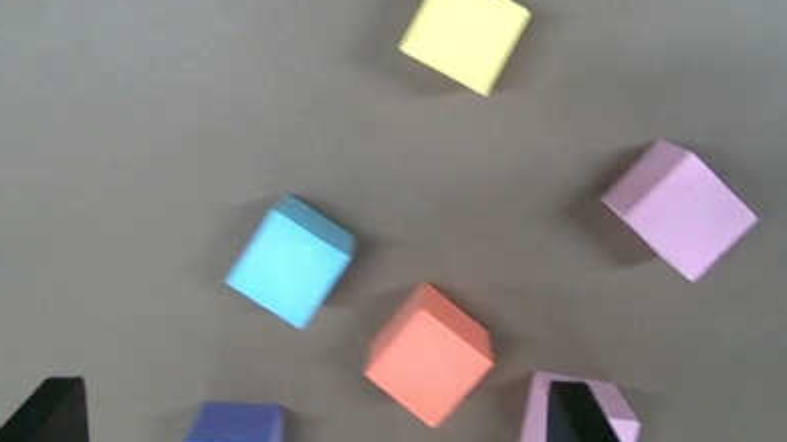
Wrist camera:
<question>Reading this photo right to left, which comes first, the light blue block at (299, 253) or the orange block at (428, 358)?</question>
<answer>The orange block</answer>
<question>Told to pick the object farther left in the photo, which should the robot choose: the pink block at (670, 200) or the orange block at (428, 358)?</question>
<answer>The orange block</answer>
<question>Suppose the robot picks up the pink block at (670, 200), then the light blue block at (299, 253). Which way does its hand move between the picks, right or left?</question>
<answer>Left</answer>
